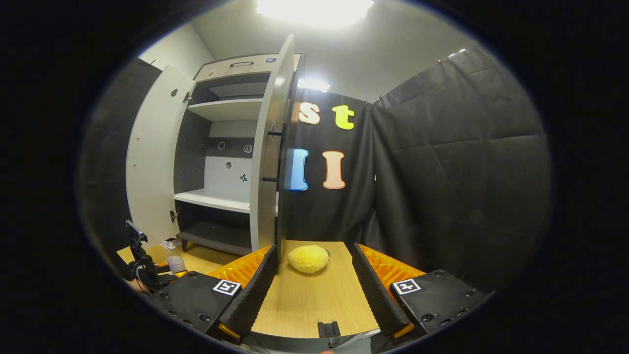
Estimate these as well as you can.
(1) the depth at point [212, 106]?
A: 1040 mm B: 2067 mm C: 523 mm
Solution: C
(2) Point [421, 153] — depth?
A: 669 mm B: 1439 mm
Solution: A
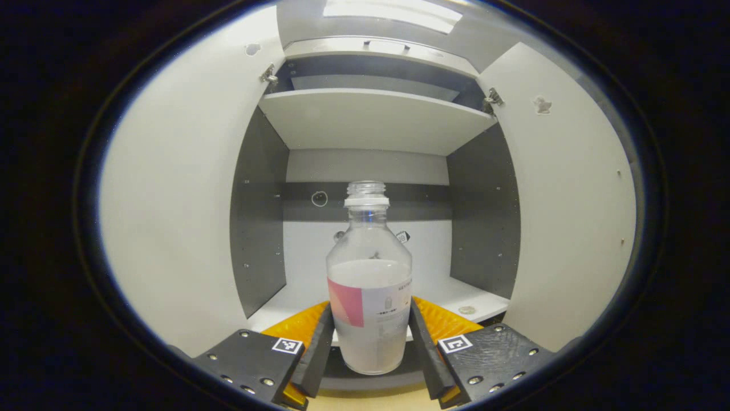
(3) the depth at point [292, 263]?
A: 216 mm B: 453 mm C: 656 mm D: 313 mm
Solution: B
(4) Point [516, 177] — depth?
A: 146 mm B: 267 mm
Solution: B
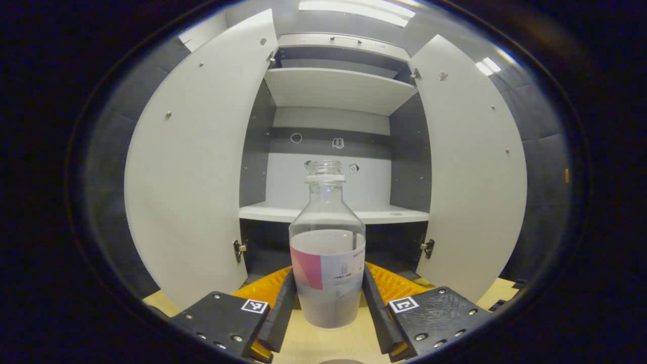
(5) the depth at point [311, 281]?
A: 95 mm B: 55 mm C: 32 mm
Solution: A
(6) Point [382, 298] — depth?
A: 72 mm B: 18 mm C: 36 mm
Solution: A
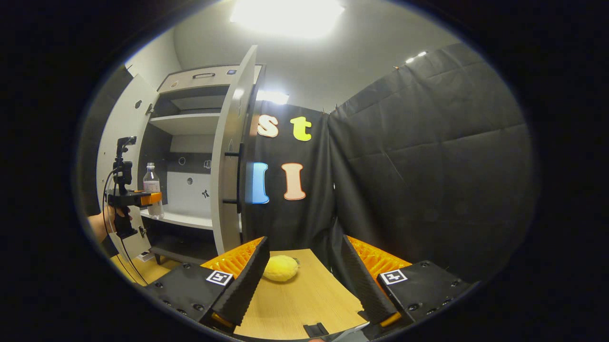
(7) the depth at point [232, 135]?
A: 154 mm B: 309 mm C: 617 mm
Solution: B
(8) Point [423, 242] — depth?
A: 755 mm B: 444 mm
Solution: B
